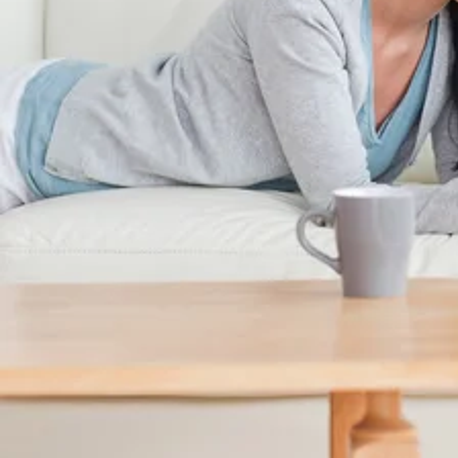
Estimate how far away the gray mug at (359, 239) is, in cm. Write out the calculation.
Edge pixels: (295, 232), (414, 232)
Actual size ~ 13.1 cm
Size in the image = 414 - 295 = 119 px
Focal length ~ 2990 px
Distance from the camera = focal length * actual size / size in the image = 2990 * 13.1 / 119 = 329.2 cm
